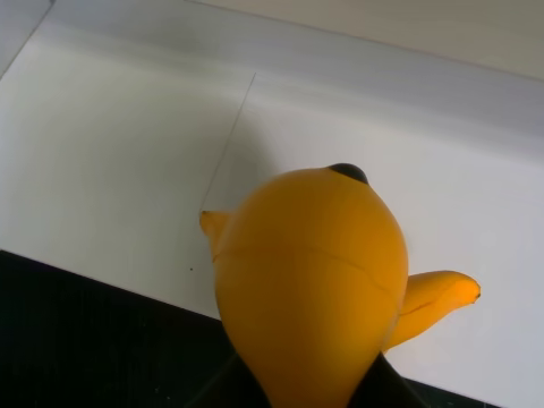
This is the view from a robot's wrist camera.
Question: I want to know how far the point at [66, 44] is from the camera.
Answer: ~9.9 inches.

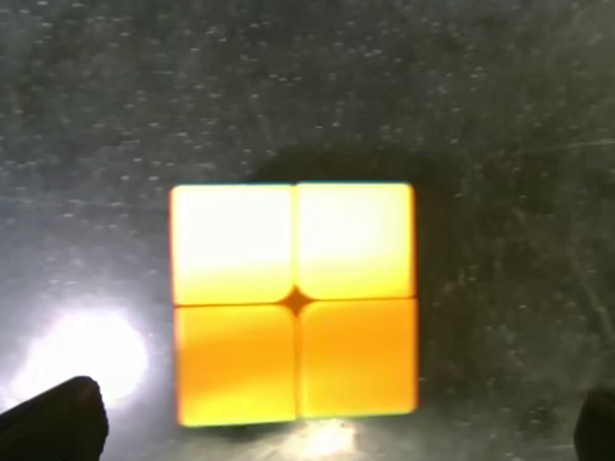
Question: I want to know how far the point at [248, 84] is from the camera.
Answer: ~6.1 inches.

